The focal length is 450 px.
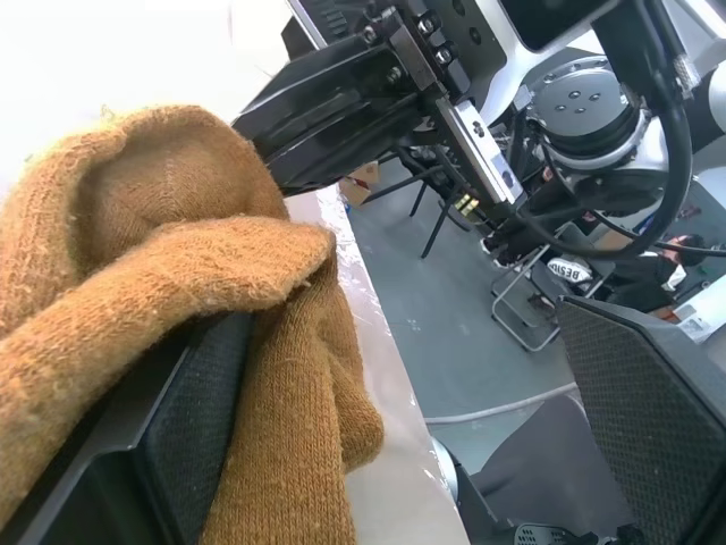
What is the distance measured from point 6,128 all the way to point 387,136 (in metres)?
0.11

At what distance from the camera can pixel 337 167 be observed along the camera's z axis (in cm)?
12.6

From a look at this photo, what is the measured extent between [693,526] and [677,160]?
0.12m

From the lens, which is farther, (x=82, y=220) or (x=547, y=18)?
(x=547, y=18)

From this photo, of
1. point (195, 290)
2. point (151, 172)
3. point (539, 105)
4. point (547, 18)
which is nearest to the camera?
point (195, 290)

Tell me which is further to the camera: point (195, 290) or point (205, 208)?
point (205, 208)

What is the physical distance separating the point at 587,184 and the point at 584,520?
9.82 inches

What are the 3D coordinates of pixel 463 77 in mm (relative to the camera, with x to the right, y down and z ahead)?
(29, -58, 130)

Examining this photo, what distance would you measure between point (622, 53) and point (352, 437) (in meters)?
0.12

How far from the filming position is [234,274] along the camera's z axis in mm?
70

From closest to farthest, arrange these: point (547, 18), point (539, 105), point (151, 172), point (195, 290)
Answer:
point (195, 290) → point (151, 172) → point (547, 18) → point (539, 105)

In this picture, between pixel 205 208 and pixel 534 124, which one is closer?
pixel 205 208

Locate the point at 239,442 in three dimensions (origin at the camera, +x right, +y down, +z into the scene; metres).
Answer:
(-0.022, 0.029, 0.078)

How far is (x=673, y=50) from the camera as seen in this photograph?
113 millimetres

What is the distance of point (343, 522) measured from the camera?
7.8 centimetres

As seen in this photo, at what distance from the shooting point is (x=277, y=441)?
0.257 feet

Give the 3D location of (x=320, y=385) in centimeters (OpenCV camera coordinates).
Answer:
(-0.9, 2.2, 8.9)

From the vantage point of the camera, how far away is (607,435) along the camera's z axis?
0.08m

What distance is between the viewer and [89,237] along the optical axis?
78 mm

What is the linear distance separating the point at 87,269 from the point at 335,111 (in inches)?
2.93

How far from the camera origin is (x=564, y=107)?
23.8 centimetres

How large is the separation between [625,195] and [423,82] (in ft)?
0.58

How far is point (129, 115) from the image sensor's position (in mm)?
79
